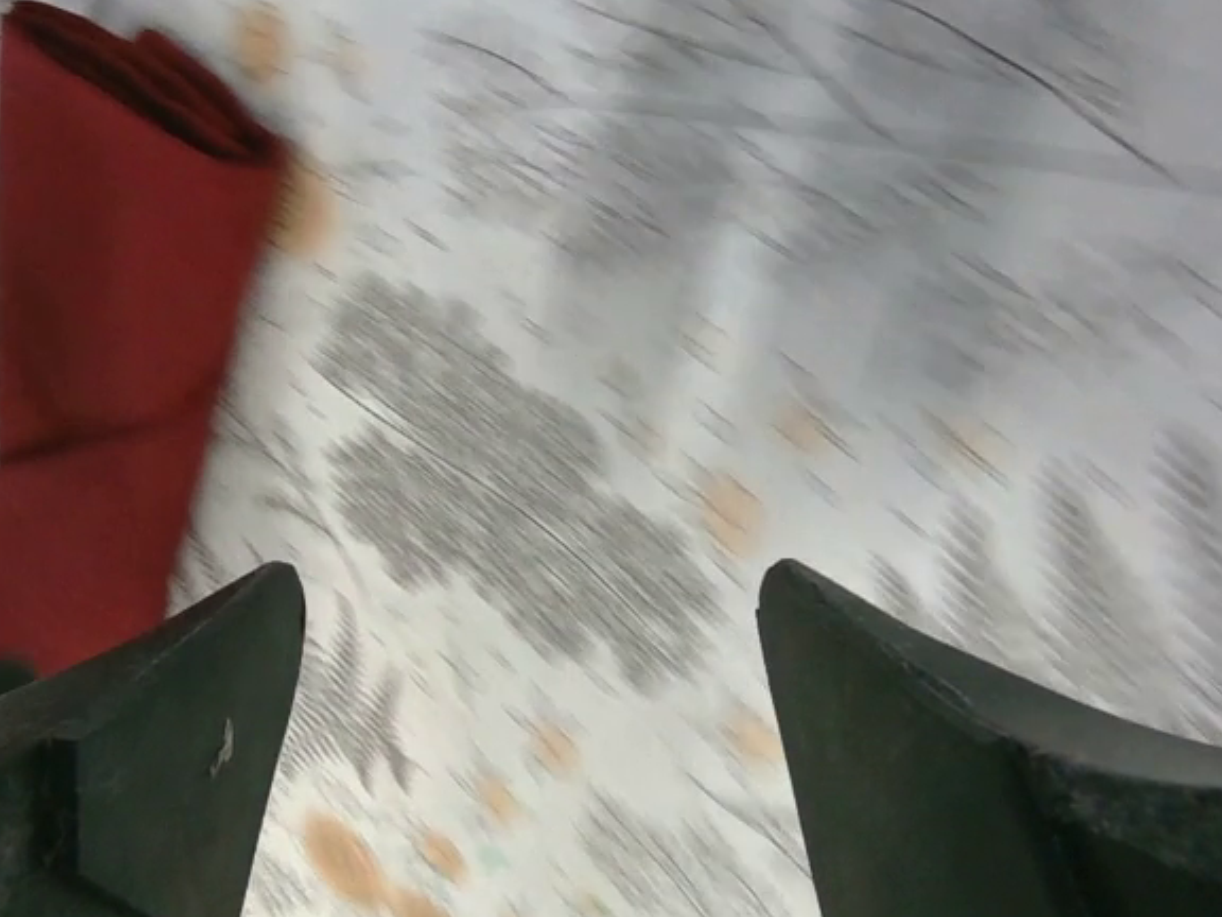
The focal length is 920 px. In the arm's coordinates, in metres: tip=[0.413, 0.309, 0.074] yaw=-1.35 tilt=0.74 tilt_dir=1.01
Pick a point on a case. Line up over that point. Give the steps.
Case: at (105, 330)
Going straight down, the gripper lands at: (697, 454)
Gap right in the picture: about -0.181 m
Gap up in the picture: about 0.010 m
Picture right, in the arm's axes = (cos(yaw), sin(yaw)) = (cos(-1.35), sin(-1.35)) = (0.219, -0.976)
Picture up, in the arm's axes = (-sin(yaw), cos(yaw)) = (0.976, 0.219)
Move = gap right * picture right + gap up * picture up = -0.181 * (0.219, -0.976) + 0.010 * (0.976, 0.219) = (-0.030, 0.179) m
New position = tip + move = (0.413, 0.309) + (-0.030, 0.179) = (0.383, 0.488) m
Length of the move = sqrt((-0.030)^2 + 0.179^2) = 0.181 m
Lined up to begin with (within 0.02 m)? 0.181 >= 0.02, so no
